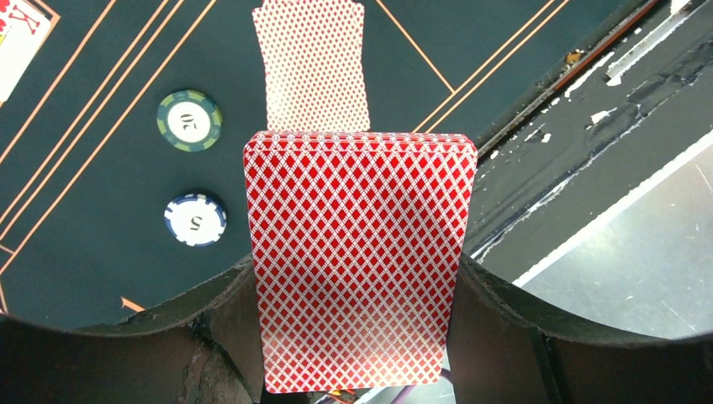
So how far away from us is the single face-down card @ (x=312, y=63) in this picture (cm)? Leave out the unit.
24.0
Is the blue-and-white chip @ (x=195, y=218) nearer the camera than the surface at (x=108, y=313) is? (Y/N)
Y.
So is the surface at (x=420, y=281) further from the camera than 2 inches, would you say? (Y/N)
Y.
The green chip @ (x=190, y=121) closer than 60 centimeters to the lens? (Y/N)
Y.
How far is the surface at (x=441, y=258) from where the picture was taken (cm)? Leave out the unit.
11.1
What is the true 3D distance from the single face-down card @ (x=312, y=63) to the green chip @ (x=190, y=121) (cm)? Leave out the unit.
9.0
